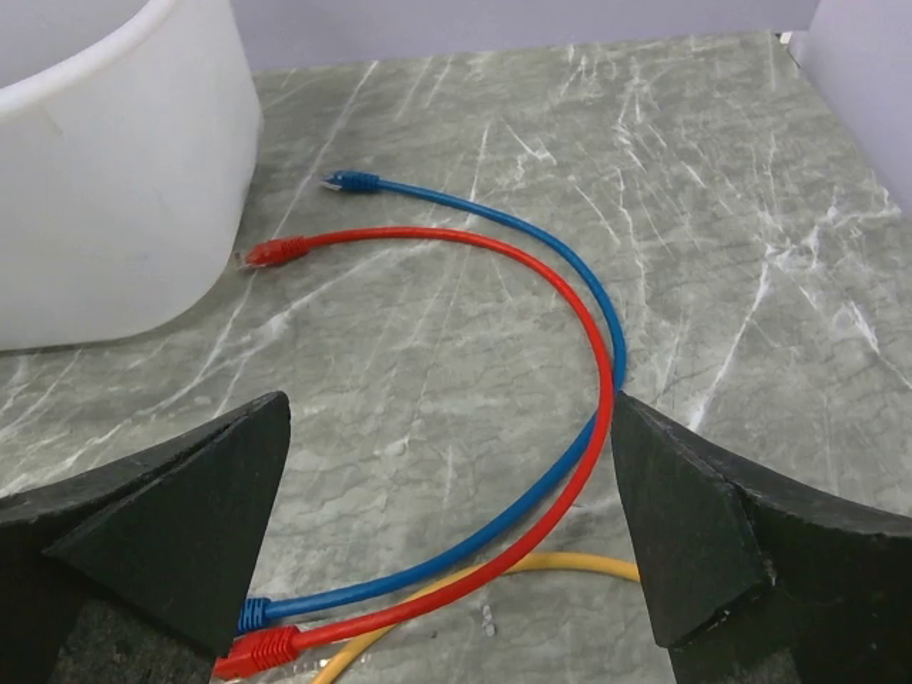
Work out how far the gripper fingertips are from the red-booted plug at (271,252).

approximately 22.1 centimeters

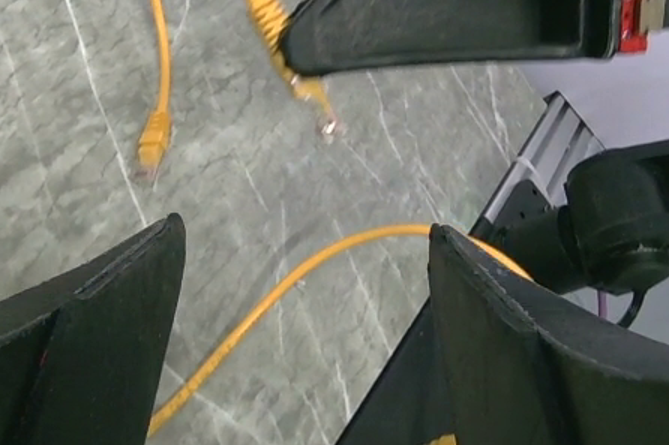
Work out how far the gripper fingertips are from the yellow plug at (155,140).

approximately 19.7 centimeters

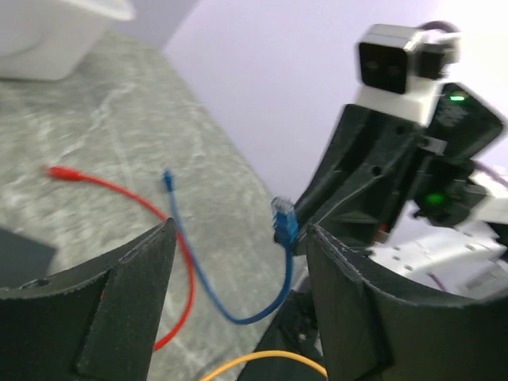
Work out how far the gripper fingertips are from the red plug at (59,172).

approximately 29.4 centimeters

